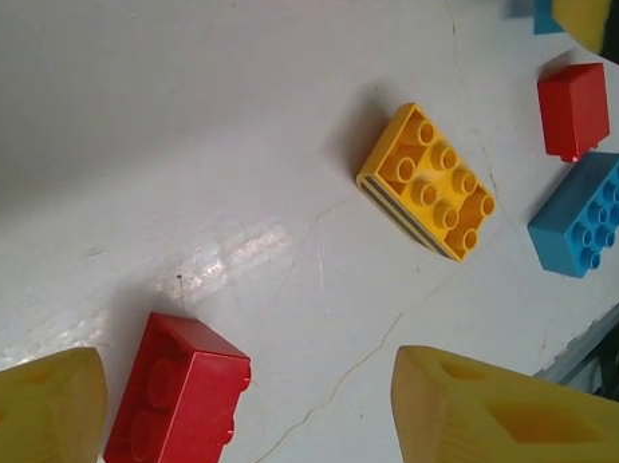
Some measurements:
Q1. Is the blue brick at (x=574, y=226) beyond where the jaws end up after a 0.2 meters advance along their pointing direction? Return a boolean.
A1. False

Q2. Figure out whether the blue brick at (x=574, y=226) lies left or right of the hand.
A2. Easy: right.

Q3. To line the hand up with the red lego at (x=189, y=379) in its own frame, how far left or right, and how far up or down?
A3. The in-plane displacement from the gripper axis to the red lego at (x=189, y=379) amounts to 1.5 centimeters left and 3.6 centimeters down.

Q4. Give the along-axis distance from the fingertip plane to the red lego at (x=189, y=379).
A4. The red lego at (x=189, y=379): 3.3 centimeters.

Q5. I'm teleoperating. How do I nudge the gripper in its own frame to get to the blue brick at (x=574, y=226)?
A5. Move the gripper 16.1 centimeters right, 6.0 centimeters down and 15.1 centimeters forward.

